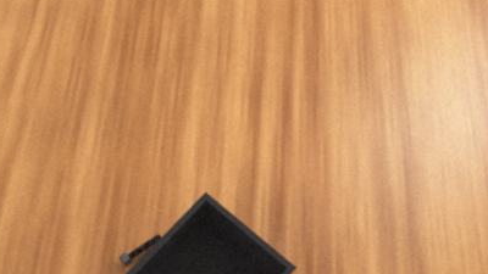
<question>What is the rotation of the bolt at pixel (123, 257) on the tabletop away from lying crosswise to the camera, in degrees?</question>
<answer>39 deg</answer>
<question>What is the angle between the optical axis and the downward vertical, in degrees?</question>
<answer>30 deg</answer>
